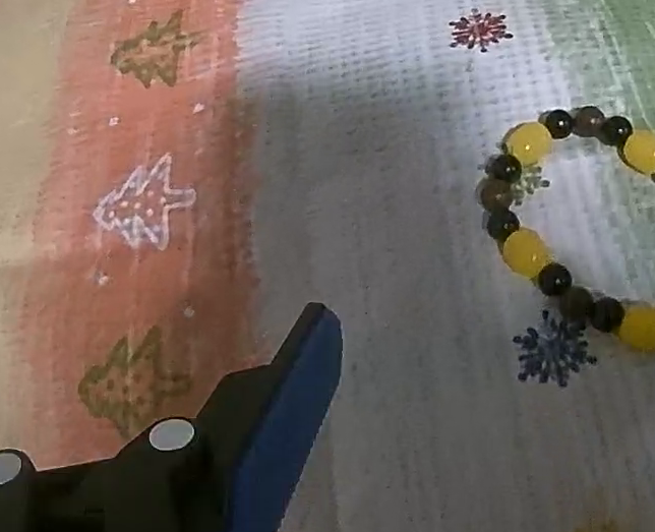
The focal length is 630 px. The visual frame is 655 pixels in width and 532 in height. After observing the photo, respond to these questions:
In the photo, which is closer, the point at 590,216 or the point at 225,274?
the point at 590,216

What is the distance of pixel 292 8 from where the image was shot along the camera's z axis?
0.774 feet

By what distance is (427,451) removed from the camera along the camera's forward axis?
0.550 ft

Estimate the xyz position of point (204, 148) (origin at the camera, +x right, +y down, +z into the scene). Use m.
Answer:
(-0.046, -0.041, 0.224)

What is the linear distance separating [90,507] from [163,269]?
13.6 centimetres

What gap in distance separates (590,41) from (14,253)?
0.777ft

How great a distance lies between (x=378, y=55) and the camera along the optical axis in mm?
217

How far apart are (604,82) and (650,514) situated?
0.141m

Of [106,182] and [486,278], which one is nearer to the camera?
[486,278]

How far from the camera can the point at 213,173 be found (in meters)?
0.219

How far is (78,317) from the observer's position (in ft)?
0.699

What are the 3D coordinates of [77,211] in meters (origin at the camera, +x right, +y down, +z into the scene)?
(-0.098, -0.017, 0.230)

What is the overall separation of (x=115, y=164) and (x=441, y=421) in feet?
0.501

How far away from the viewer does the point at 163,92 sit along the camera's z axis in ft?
0.782

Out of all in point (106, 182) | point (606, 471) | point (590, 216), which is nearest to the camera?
point (606, 471)

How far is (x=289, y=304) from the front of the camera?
194 mm

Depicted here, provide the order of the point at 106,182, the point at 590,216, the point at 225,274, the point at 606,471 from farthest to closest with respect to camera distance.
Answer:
the point at 106,182 > the point at 225,274 > the point at 590,216 > the point at 606,471

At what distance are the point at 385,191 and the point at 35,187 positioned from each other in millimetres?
149

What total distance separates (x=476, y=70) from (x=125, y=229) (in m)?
0.138

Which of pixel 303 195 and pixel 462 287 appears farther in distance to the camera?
pixel 303 195

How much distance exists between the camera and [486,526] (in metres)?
0.156

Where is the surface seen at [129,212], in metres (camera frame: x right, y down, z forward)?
(-0.074, -0.017, 0.222)

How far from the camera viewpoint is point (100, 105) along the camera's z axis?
246 millimetres
